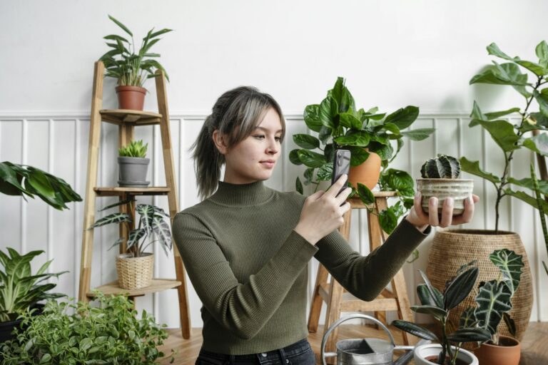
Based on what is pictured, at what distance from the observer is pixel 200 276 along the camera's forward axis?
903 millimetres

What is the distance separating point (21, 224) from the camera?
2084 millimetres

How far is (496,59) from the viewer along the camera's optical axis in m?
2.19

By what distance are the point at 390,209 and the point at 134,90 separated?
1.40 metres

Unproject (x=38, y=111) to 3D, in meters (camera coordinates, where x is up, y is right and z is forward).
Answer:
(0.40, -1.31, 2.09)

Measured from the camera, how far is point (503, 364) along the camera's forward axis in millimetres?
1307

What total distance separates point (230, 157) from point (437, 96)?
1.62 m

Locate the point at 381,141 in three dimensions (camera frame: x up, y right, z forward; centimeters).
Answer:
(18, 48, 166)

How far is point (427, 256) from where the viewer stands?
2158 mm

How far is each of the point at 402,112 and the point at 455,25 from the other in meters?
0.88

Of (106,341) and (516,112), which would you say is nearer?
(106,341)

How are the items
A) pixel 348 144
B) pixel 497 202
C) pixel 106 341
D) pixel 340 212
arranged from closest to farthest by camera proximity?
1. pixel 340 212
2. pixel 106 341
3. pixel 348 144
4. pixel 497 202

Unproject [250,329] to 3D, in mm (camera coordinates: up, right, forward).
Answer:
(-323, -52, 822)

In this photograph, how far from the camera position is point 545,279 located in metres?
2.16

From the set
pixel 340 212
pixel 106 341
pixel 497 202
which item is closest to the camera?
pixel 340 212

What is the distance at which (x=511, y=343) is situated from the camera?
1.36m

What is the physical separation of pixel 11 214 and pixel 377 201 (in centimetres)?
198

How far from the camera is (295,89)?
7.08 ft

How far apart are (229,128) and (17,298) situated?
1201 mm

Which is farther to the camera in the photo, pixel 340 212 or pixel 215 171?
pixel 215 171

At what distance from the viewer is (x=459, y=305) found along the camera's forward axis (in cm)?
174

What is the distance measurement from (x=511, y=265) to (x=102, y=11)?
2.36m

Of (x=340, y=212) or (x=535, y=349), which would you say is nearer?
(x=340, y=212)
